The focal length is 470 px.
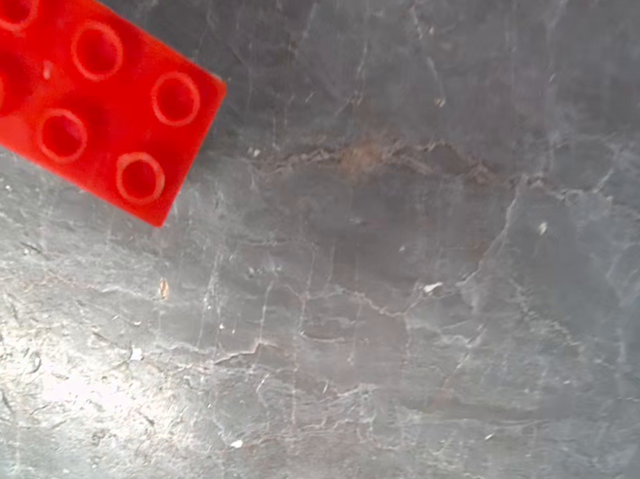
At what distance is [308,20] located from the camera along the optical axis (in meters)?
0.156

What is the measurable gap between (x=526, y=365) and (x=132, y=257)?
6.46 inches

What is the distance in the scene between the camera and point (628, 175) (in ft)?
0.658

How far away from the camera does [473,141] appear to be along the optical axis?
18.0 centimetres

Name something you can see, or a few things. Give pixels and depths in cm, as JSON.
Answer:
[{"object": "red brick", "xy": [39, 54], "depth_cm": 8.7}]

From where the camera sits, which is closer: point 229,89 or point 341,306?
point 229,89

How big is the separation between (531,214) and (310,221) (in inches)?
3.38

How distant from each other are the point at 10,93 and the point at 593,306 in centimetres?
21.7

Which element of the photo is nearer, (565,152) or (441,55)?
(441,55)

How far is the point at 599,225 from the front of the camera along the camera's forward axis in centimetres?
20.2

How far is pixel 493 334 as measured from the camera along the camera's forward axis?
198mm

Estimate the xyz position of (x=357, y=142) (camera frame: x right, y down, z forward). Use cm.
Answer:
(1.1, -3.0, 16.8)

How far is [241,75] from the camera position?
0.501 feet

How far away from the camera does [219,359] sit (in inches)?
6.58

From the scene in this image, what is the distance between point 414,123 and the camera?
172 mm

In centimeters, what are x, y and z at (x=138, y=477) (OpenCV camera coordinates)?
(-7.1, 8.7, 16.6)

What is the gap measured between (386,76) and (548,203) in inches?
3.12

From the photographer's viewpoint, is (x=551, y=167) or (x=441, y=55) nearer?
(x=441, y=55)
